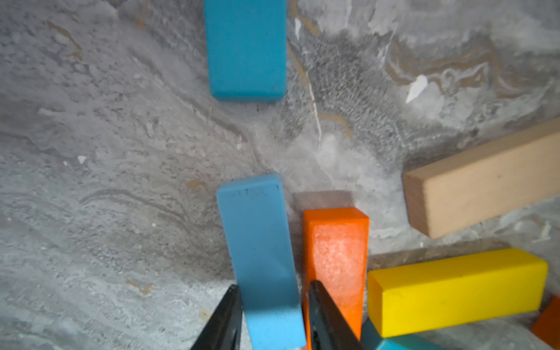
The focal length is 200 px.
I need the offset from my fingertips to the blue block located at (x=246, y=24) along my own left/right, up/down and forward/back axes. I need it in mm. Answer: left: 10 mm, up: 102 mm, forward: 20 mm
